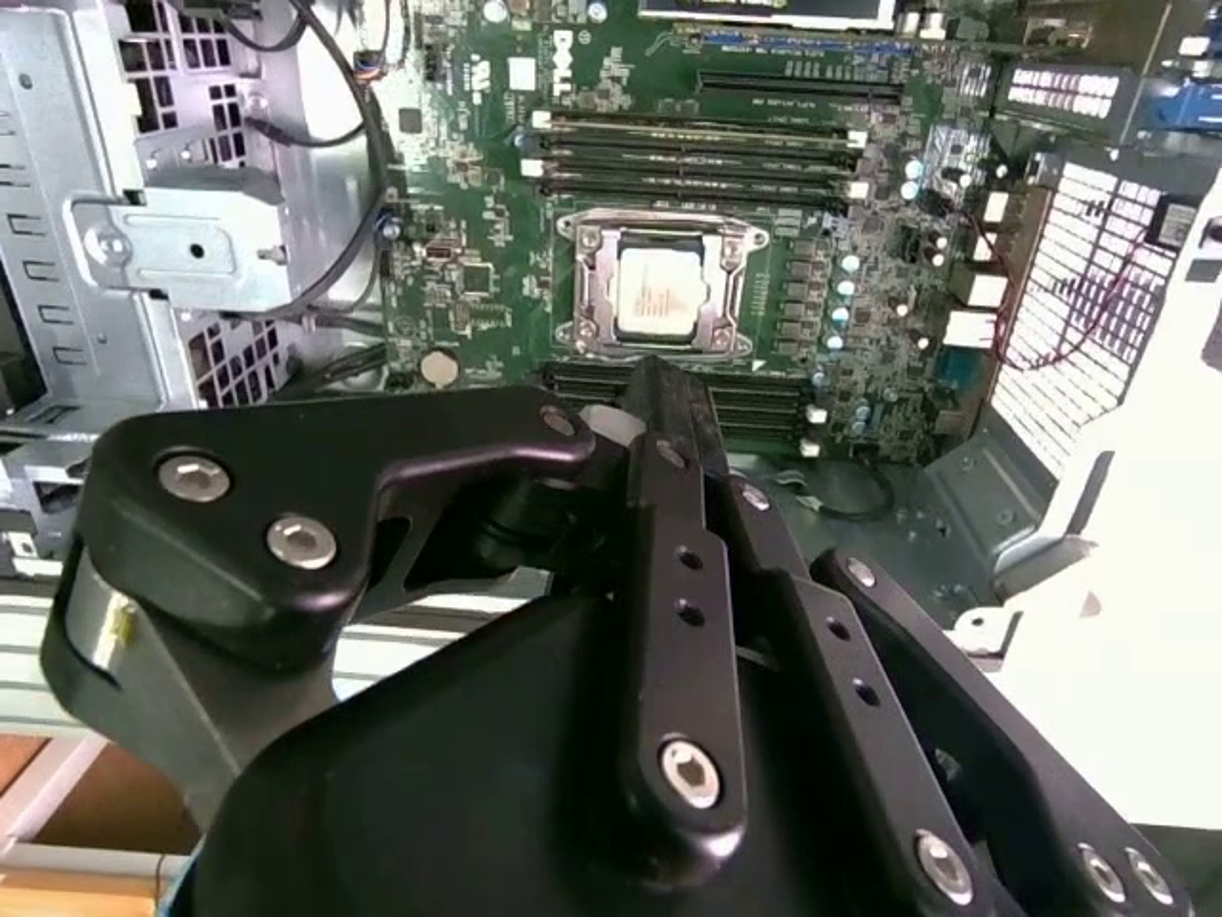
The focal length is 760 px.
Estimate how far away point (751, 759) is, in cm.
7.8
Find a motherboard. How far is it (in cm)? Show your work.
Position in the image: (728, 195)
Edge pixels: (395, 189), (961, 260)
Span in pixels = √((961 - 395)² + (260 - 189)²) = 570 px
Physical span ≈ 28.0 cm
Distance from the camera = focal length × physical span / span in pixels = 760 × 28.0 / 570 = 37.3 cm
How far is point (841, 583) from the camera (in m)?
0.116
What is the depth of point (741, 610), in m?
0.106
